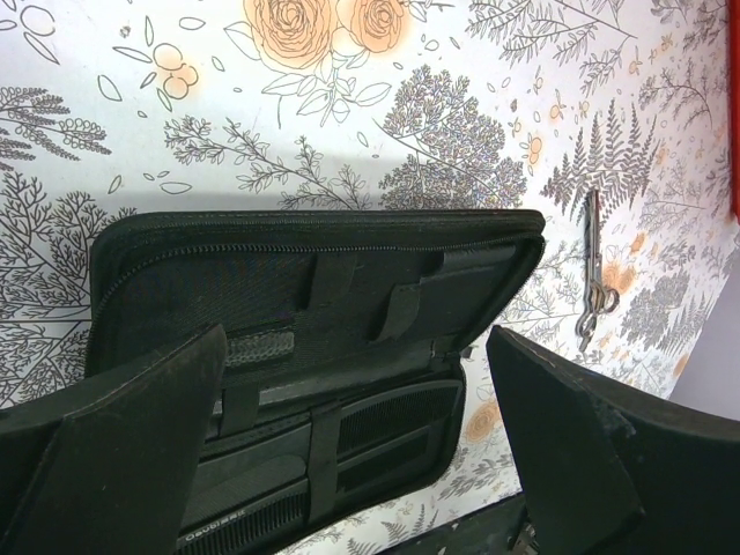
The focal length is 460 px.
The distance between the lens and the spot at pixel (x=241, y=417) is 22 cm.
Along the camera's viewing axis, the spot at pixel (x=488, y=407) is 37 cm out.
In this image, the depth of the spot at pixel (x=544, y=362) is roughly 11 cm.
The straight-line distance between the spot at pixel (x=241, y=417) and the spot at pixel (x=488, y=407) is 23 cm.
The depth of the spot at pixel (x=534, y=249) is 24 cm.
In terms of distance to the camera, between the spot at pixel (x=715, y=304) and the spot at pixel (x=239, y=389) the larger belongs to the spot at pixel (x=715, y=304).
